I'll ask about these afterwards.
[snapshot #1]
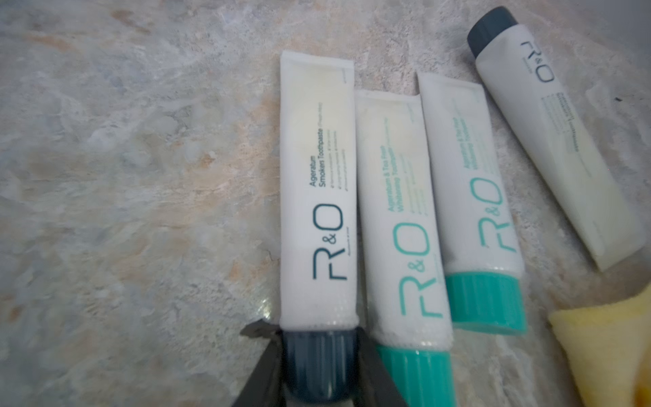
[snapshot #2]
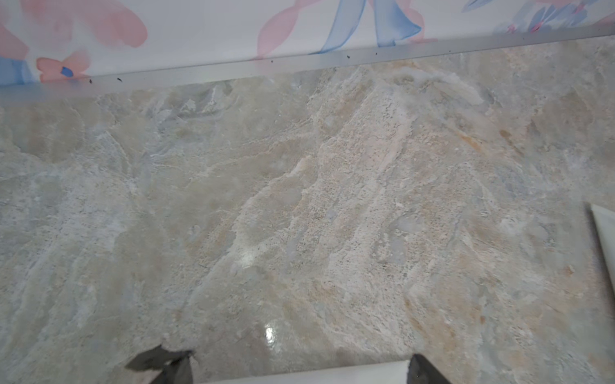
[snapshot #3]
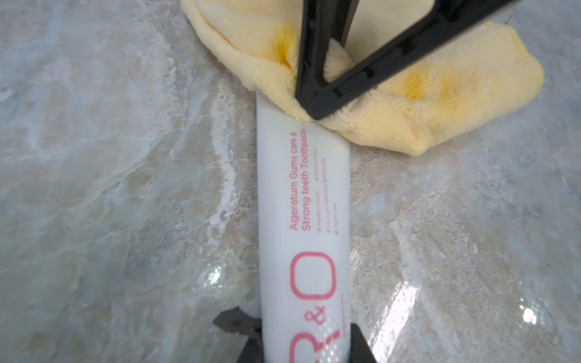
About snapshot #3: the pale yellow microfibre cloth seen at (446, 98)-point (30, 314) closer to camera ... point (30, 314)
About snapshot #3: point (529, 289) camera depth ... 11.9 cm
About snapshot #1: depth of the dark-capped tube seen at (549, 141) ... 14.5 cm
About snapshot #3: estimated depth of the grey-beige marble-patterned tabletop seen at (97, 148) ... 11.8 cm
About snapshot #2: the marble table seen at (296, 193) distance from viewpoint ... 20.4 cm
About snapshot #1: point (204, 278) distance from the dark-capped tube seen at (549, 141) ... 21.5 cm
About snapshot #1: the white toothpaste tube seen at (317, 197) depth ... 9.9 cm
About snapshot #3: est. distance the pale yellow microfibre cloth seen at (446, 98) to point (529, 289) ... 9.4 cm
